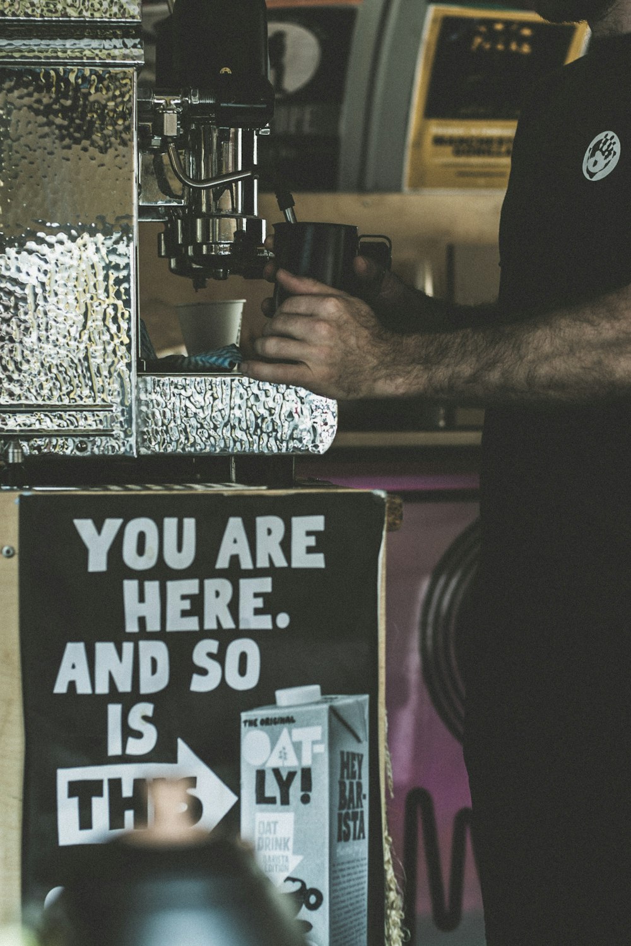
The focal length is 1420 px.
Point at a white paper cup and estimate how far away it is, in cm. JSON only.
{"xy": [210, 325], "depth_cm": 133.5}
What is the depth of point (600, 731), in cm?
121.7
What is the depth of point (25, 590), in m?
1.138
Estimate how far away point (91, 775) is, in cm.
113.3
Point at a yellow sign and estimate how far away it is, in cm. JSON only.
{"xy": [477, 91], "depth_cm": 259.4}
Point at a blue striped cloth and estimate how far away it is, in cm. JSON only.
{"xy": [188, 361], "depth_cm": 125.0}
